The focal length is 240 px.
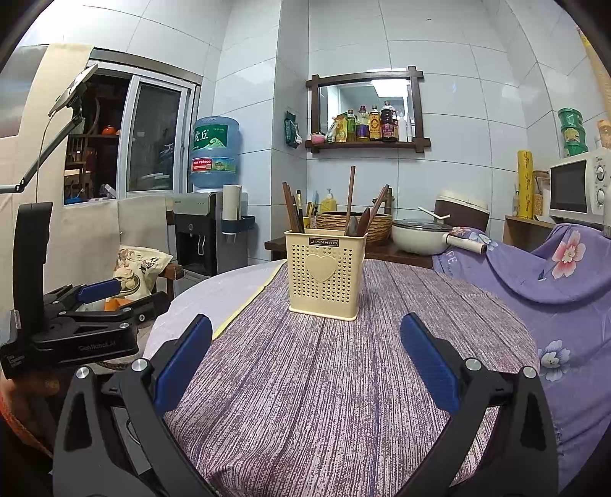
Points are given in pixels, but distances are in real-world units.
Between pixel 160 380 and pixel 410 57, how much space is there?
5.756ft

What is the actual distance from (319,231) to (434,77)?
1.385 m

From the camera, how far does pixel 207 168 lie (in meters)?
1.061

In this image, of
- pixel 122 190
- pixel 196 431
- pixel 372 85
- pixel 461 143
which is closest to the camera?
pixel 196 431

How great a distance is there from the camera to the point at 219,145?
1054 mm

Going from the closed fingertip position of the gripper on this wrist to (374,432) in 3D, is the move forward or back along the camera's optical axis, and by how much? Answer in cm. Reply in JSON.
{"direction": "forward", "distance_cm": 4.1}

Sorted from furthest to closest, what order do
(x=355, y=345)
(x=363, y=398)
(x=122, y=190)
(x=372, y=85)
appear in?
(x=372, y=85)
(x=122, y=190)
(x=355, y=345)
(x=363, y=398)

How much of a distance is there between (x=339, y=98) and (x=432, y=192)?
2.780 ft

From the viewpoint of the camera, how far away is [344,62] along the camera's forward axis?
123.1 centimetres

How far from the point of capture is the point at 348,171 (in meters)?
1.390

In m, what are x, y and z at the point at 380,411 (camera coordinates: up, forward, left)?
(-0.177, 0.197, -0.081)

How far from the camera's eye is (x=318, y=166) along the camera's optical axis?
1.469m

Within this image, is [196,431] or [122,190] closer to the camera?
[196,431]

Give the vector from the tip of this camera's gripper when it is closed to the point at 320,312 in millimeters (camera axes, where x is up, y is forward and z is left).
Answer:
(-88, 301, -27)

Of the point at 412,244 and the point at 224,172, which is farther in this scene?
the point at 224,172

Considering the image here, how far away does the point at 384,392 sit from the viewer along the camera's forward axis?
227 millimetres

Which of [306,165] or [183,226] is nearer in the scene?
[183,226]

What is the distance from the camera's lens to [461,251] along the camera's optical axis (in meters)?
0.768

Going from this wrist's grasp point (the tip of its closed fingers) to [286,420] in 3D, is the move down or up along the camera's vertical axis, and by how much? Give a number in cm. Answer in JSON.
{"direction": "down", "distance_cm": 14.2}

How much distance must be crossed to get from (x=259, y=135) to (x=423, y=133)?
0.940 metres

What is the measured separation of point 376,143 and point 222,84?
3.552 ft

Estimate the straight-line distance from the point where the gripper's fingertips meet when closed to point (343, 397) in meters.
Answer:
0.172

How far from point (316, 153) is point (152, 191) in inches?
40.84

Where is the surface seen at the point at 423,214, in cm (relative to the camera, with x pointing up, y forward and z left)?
(18.3, 123.1, -68.4)

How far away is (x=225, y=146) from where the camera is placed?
3.545ft

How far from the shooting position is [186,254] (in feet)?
3.873

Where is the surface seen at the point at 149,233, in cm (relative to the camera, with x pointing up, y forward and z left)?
(6.7, 105.1, 82.7)
